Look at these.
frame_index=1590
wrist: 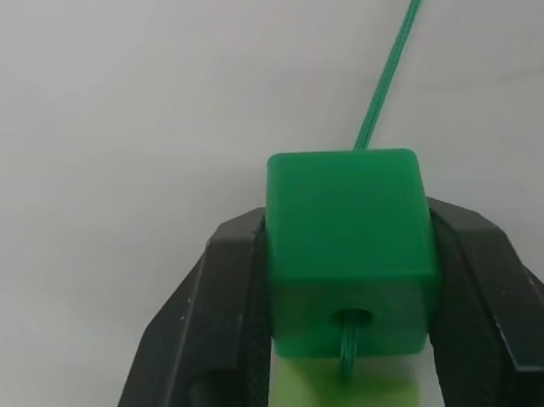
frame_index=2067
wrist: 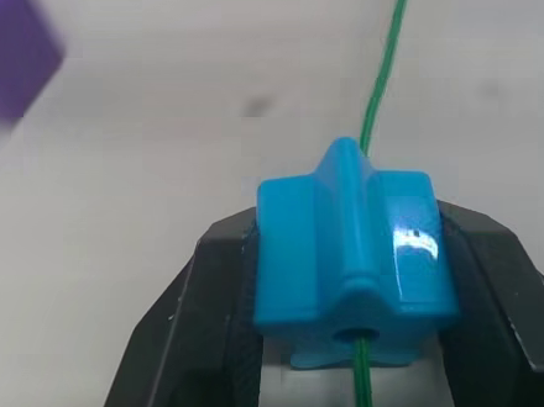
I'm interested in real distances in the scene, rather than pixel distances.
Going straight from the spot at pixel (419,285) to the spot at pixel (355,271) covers 1.4 cm.
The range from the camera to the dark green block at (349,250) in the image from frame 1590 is 7.8 cm.
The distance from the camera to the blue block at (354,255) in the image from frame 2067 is 6.9 cm.
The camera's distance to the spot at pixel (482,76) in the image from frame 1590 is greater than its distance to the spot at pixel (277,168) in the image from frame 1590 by 2.3 cm.
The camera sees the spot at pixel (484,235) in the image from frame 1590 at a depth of 7.3 cm.
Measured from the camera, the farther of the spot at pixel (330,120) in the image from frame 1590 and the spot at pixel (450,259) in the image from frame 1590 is the spot at pixel (330,120) in the image from frame 1590.
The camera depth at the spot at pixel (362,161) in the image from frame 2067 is 8.4 cm.
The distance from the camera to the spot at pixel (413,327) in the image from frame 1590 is 8.4 cm.
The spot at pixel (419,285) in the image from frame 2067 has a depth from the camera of 7.5 cm.
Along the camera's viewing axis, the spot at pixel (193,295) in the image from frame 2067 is 6.8 cm out.
